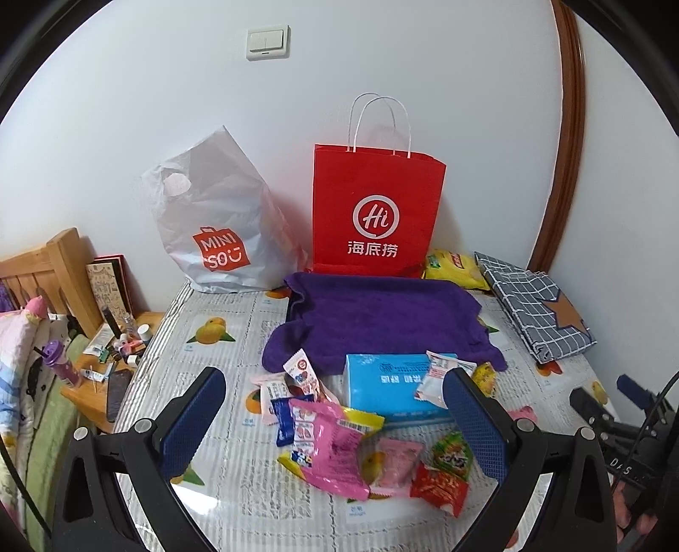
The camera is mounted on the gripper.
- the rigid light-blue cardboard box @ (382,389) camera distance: 27.9cm
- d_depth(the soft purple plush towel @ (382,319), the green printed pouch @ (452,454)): 22.6cm
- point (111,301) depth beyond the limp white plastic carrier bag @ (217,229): 19.0cm
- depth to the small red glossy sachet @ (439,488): 20.1cm
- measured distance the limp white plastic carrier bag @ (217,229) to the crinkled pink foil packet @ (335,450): 36.7cm
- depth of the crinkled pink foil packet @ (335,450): 22.1cm
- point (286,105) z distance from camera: 42.1cm
